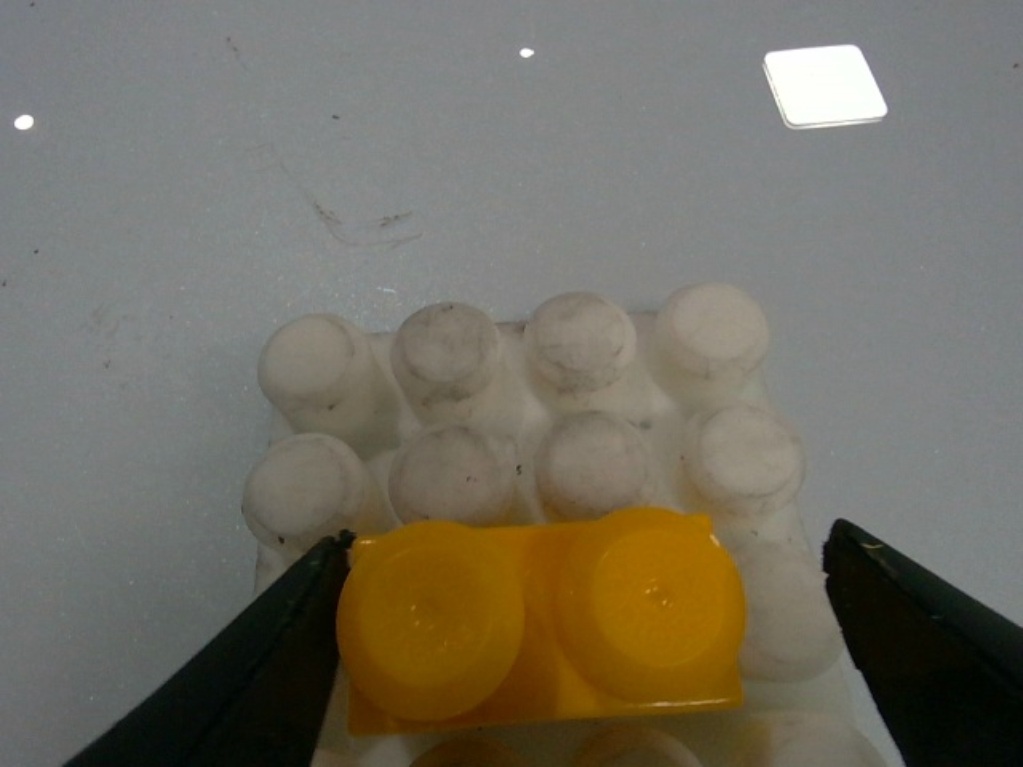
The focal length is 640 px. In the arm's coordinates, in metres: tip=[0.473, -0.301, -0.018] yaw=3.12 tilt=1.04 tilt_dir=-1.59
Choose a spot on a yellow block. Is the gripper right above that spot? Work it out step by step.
Yellow block: at (544, 614)
Going straight down, the gripper lands at: (567, 527)
Offset right in the picture ≈ -0.005 m
Offset up in the picture ≈ -0.014 m
Picture right, in the arm's axes = (cos(yaw), sin(yaw)) = (cos(3.12), sin(3.12)) = (-1.000, 0.022)
Picture up, in the arm's axes = (-sin(yaw), cos(yaw)) = (-0.022, -1.000)
Move = offset right · picture right + offset up · picture up = -0.005 · (-1.000, 0.022) + (-0.014) · (-0.022, -1.000) = (0.005, 0.014) m
New position = tip + move = (0.473, -0.301) + (0.005, 0.014) = (0.478, -0.287) m
Length of the move = √(0.005² + 0.014²) = 0.015 m
Lined up (within 0.02 m)? 0.015 < 0.02, so yes
